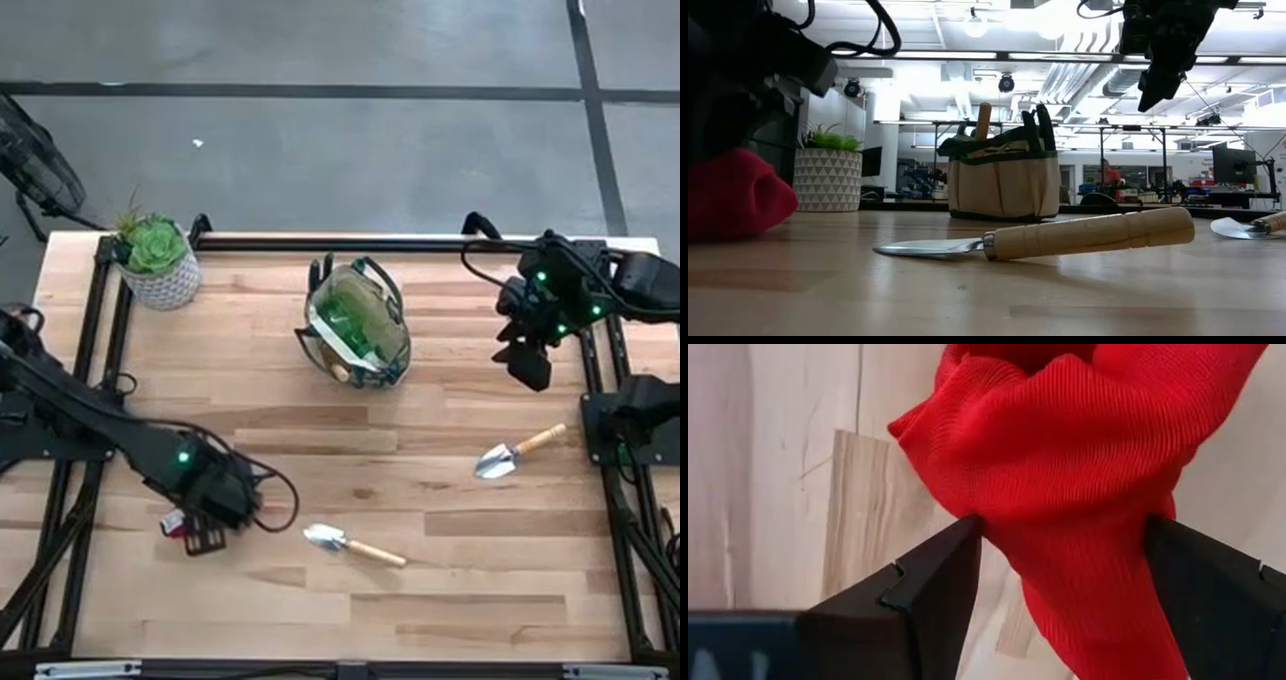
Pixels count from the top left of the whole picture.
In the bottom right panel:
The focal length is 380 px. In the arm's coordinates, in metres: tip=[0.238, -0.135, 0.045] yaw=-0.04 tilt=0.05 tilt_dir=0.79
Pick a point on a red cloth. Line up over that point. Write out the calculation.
Red cloth: at (1079, 432)
Spot straight below the gripper: (1063, 538)
Gap right in the picture: about 0.002 m
Gap up in the picture: about 0.032 m
Picture right, in the arm's axes = (cos(yaw), sin(yaw)) = (cos(-0.04), sin(-0.04)) = (0.999, -0.040)
Picture up, in the arm's axes = (-sin(yaw), cos(yaw)) = (0.040, 0.999)
Move = gap right * picture right + gap up * picture up = 0.002 * (0.999, -0.040) + 0.032 * (0.040, 0.999) = (0.003, 0.032) m
Target = tip + move = (0.238, -0.135) + (0.003, 0.032) = (0.241, -0.103) m
Distance to move = sqrt(0.003^2 + 0.032^2) = 0.032 m
Already lined up (within 0.02 m)? 0.032 >= 0.02, so no
